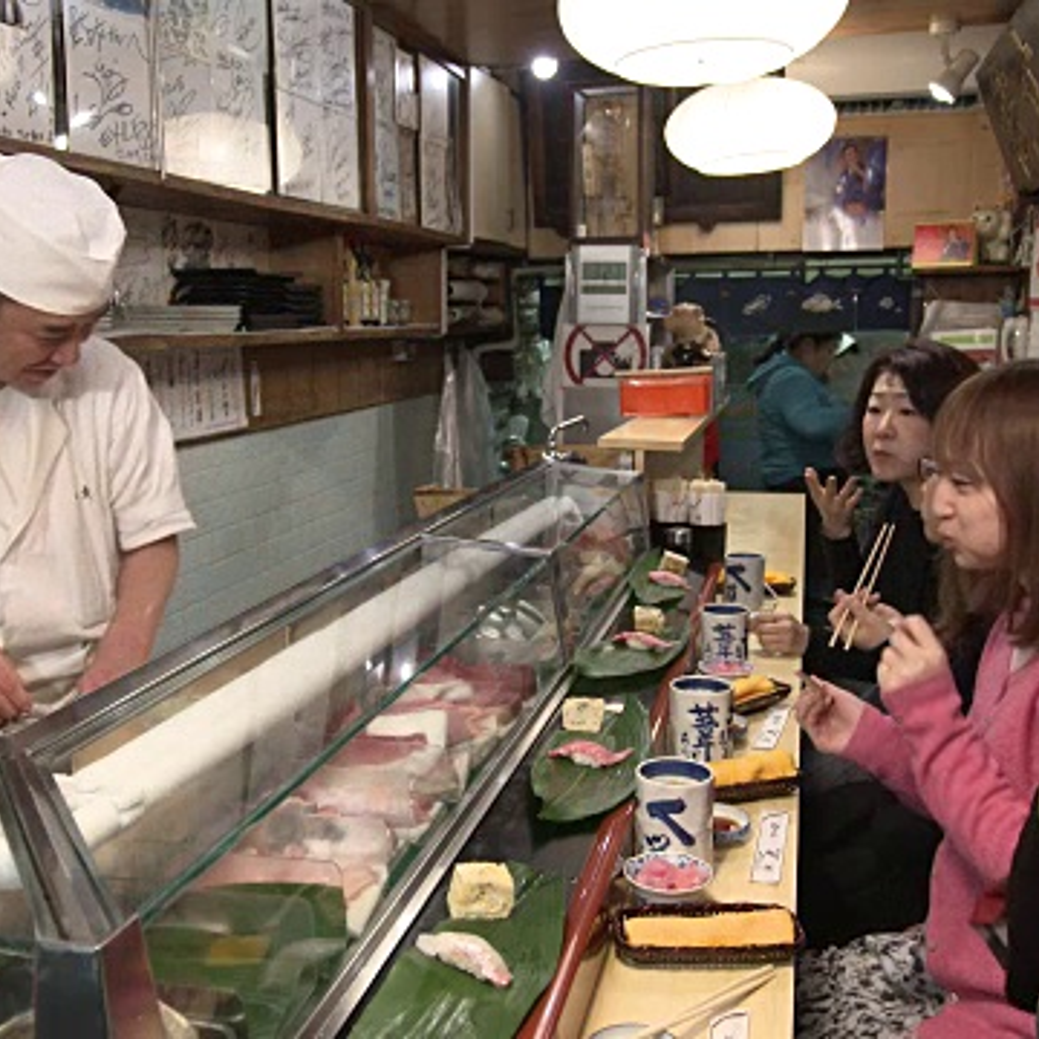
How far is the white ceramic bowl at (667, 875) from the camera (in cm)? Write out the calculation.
Opposite edges: (622, 876), (712, 877)
True size ≈ 12.6 cm
Apparent size = sqrt((712 - 622)^2 + (877 - 876)^2) = 90 px
Focal length ≈ 1170 px
Depth = focal length * true size / apparent size = 1170 * 12.6 / 90 = 163.8 cm
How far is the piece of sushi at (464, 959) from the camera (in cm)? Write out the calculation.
Opposite edges: (419, 935), (512, 980)
True size ≈ 11.8 cm
Apparent size = sqrt((512 - 419)^2 + (980 - 935)^2) = 103 px
Depth = focal length * true size / apparent size = 1170 * 11.8 / 103 = 134.0 cm
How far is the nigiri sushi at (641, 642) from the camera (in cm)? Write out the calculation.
Opposite edges: (611, 638), (671, 646)
True size ≈ 13.2 cm
Apparent size = sqrt((671 - 611)^2 + (646 - 638)^2) = 61 px
Depth = focal length * true size / apparent size = 1170 * 13.2 / 61 = 253.2 cm
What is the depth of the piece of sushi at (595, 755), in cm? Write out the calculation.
Opposite edges: (547, 752), (632, 752)
True size ≈ 14.2 cm
Apparent size = 632 - 547 = 85 px
Depth = focal length * true size / apparent size = 1170 * 14.2 / 85 = 195.5 cm
